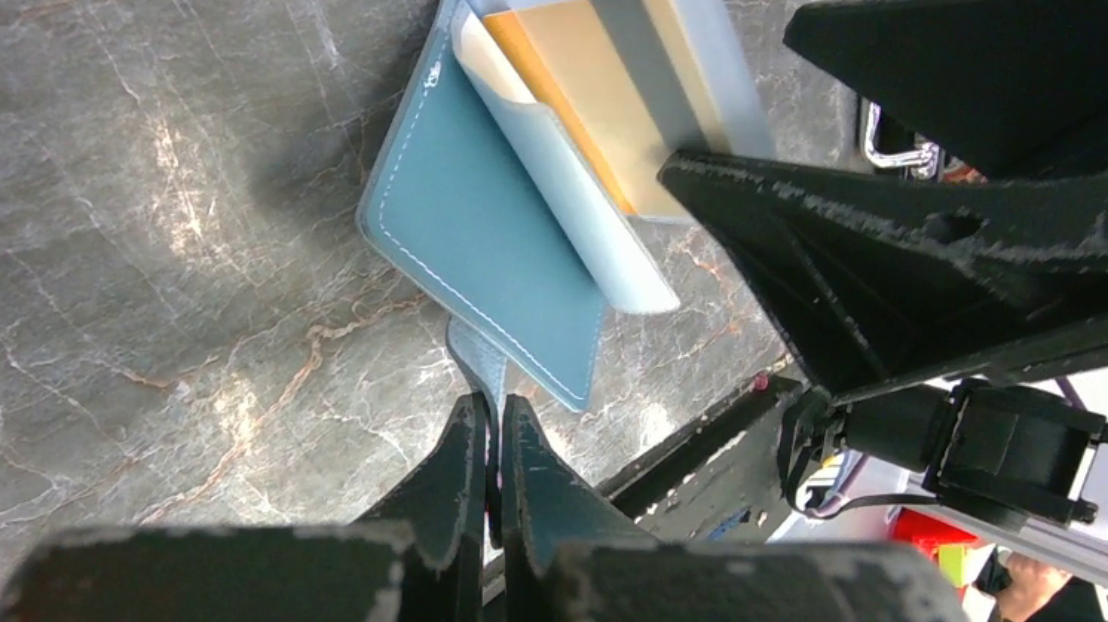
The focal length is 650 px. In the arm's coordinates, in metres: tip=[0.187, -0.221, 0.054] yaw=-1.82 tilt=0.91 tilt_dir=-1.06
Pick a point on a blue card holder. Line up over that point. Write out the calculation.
Blue card holder: pixel (456, 220)
Going straight down, the gripper lands at: (382, 359)
Offset right in the image: about 0.004 m
Offset up in the image: about 0.042 m
Image right, in the arm's axes = (cos(yaw), sin(yaw)) = (cos(-1.82), sin(-1.82)) = (-0.247, -0.969)
Image up, in the arm's axes = (-sin(yaw), cos(yaw)) = (0.969, -0.247)
Move = offset right * image right + offset up * image up = 0.004 * (-0.247, -0.969) + 0.042 * (0.969, -0.247) = (0.040, -0.014) m
Goal = tip + move = (0.187, -0.221) + (0.040, -0.014) = (0.227, -0.235) m
Length of the move = sqrt(0.040^2 + (-0.014)^2) = 0.042 m
Lined up before moving (within 0.02 m)? 0.042 >= 0.02, so no
